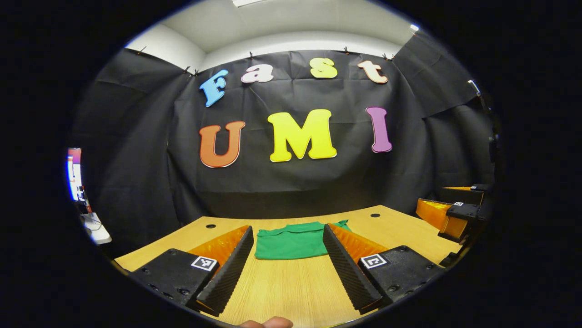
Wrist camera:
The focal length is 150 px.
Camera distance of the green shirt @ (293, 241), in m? 0.455 metres
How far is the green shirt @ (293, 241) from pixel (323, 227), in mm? 150 millimetres
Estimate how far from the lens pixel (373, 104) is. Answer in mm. 693 millimetres
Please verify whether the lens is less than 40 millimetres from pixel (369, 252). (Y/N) N
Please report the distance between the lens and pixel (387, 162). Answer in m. 0.652 metres
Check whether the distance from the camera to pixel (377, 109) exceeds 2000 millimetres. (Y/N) N
